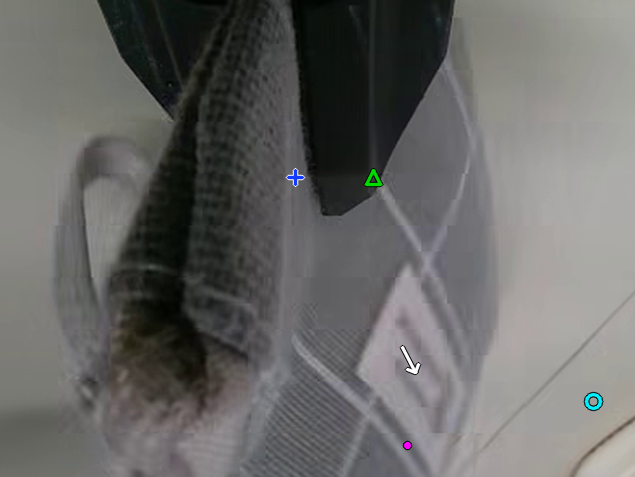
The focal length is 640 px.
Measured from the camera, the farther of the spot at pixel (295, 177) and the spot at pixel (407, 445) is the spot at pixel (407, 445).
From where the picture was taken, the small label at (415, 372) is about 139 mm away.
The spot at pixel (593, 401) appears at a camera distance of 343 mm.
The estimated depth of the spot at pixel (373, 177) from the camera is 76 mm.
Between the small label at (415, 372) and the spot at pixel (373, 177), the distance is 75 mm.
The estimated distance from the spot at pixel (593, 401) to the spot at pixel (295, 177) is 331 mm.
